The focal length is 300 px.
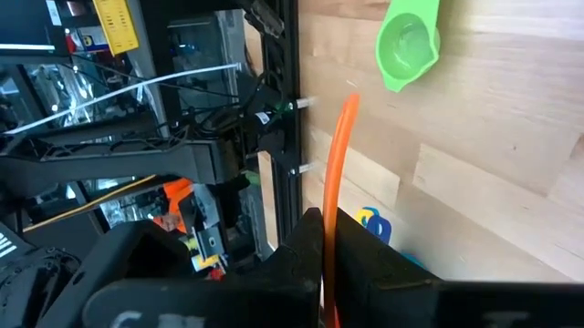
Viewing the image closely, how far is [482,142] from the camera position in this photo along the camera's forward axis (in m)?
0.22

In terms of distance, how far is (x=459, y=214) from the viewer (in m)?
0.25

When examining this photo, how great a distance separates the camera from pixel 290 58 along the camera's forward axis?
39.0 centimetres

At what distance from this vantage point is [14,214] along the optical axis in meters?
0.30

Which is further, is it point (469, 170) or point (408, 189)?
point (408, 189)

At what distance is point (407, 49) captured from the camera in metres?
0.23

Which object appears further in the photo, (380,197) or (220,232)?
(220,232)

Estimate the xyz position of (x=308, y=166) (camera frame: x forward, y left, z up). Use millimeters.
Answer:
(469, -23, 2)

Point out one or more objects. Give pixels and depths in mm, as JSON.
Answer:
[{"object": "thin orange strip", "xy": [339, 156], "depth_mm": 86}]

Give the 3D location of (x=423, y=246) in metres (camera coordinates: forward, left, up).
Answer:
(0.302, -0.133, -0.081)

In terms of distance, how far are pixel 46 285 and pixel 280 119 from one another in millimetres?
318

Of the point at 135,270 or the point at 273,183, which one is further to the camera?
the point at 273,183

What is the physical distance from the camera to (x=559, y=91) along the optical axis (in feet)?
0.56

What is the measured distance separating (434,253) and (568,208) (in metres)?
0.13

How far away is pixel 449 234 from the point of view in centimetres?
26.8

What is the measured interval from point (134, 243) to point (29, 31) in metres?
0.61

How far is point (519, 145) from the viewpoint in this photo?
0.643ft

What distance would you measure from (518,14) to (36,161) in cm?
50.9
